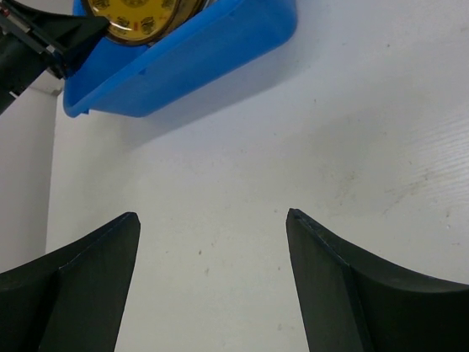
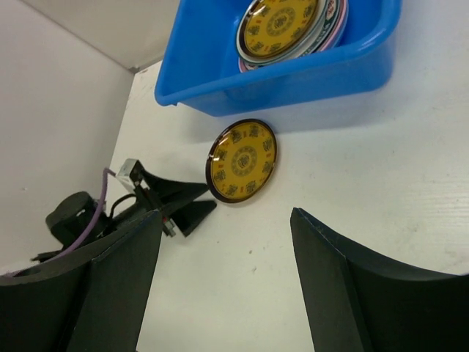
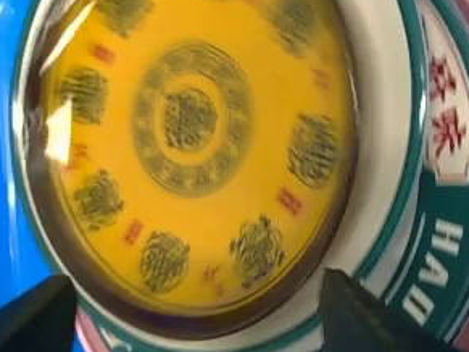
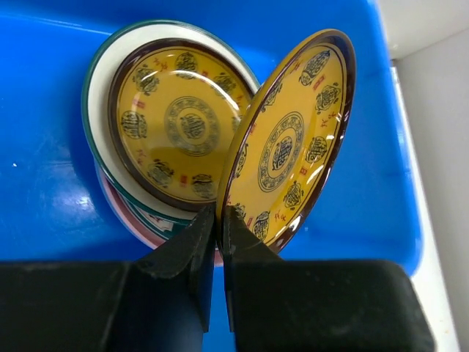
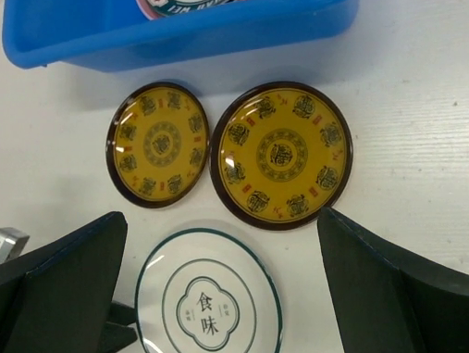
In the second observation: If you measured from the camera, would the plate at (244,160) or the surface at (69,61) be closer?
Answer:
the plate at (244,160)
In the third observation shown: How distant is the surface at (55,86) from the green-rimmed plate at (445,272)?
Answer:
~0.157 metres
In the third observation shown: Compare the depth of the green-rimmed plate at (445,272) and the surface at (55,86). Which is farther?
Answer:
the surface at (55,86)
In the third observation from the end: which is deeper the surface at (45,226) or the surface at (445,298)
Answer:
the surface at (45,226)
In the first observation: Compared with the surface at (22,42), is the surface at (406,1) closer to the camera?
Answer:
yes
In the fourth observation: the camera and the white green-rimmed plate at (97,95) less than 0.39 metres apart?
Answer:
yes
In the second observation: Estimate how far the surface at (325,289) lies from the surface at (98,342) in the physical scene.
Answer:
~0.070 metres
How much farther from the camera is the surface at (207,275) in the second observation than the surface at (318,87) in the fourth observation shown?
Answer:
0.294 metres
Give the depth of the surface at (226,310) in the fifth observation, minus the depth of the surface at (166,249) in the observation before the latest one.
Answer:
0.309 metres
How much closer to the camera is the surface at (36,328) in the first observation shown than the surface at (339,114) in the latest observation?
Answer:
0.278 metres
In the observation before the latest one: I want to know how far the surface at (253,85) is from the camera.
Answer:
~0.286 metres
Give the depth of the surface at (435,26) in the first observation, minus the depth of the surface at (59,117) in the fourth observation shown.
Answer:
0.071 metres
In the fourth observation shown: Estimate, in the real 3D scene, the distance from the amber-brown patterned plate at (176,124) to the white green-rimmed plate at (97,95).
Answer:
~0.064 metres
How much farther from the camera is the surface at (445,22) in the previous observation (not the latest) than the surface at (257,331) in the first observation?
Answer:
0.133 metres
